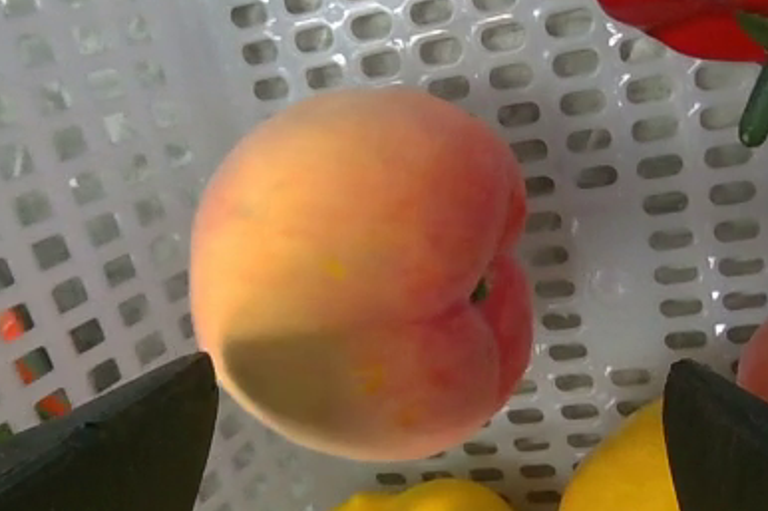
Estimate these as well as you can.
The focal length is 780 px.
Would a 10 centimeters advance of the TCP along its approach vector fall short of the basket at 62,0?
no
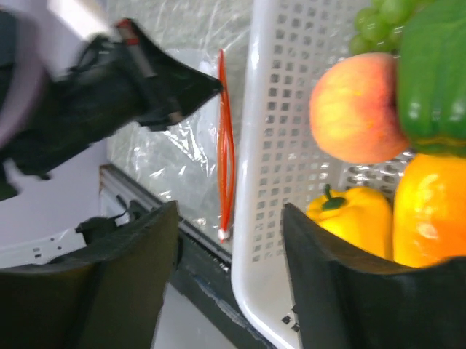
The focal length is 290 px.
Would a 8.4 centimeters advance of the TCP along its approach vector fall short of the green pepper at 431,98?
no
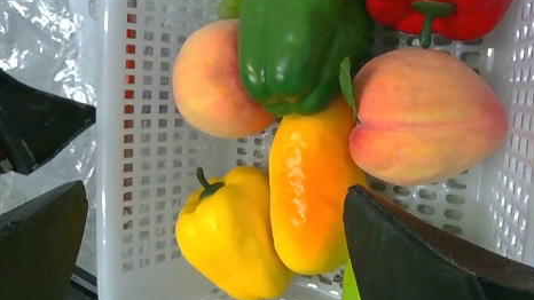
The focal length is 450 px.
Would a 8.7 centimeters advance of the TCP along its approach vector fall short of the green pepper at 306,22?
yes
